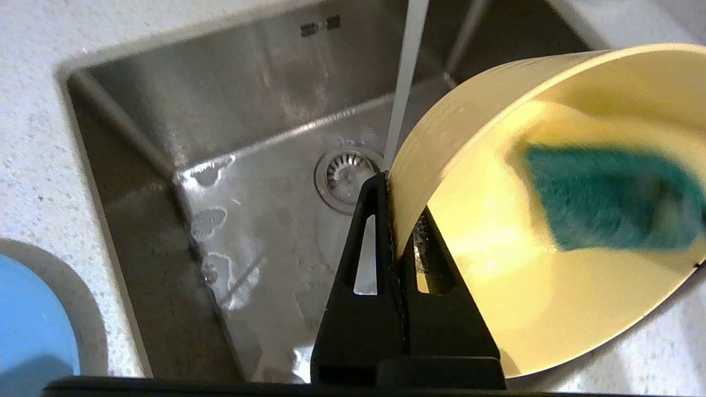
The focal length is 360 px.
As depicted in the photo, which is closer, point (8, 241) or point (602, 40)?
point (8, 241)

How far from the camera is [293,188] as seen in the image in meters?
0.514

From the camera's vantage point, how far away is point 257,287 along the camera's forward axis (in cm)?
46.1

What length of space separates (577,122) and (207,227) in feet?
1.473

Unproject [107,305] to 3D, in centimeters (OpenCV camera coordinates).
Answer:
(-16.4, 6.7, 23.4)

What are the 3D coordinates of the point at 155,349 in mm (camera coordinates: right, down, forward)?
(-142, 104, 253)

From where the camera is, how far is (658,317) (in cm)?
28.5

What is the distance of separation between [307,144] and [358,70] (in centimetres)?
13.0

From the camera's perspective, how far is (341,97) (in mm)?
532

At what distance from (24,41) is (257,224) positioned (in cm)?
29.3

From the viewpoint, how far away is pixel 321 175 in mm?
525

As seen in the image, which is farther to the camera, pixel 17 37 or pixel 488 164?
pixel 17 37

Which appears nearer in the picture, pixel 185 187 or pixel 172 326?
pixel 172 326

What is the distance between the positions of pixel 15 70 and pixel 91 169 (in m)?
0.114

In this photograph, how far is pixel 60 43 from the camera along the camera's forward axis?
0.312 metres

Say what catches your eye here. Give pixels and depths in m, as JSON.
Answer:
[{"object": "light-blue plate", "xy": [30, 325], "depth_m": 0.221}, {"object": "round drain strainer", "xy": [348, 172], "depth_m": 0.531}]

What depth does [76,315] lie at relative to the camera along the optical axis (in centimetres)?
23.0

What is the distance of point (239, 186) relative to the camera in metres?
0.507
